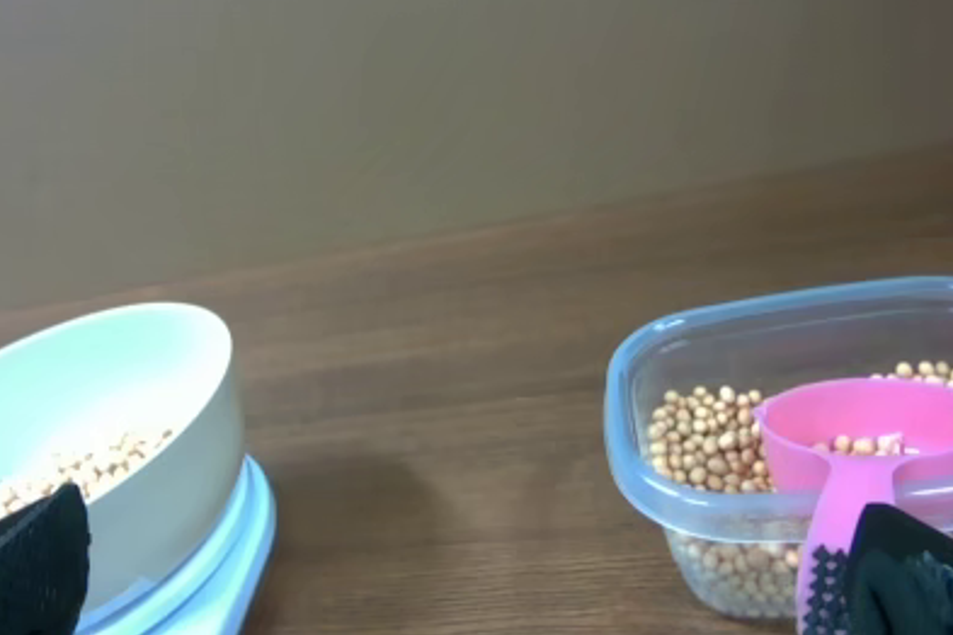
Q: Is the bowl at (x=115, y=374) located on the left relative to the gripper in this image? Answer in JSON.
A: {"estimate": true}
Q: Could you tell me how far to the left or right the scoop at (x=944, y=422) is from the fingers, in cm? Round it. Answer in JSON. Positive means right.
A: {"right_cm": 17}
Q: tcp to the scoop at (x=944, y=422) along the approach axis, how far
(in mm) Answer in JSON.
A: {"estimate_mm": 155}
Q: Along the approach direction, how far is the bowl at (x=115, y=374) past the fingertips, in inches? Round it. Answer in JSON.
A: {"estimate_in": 10}
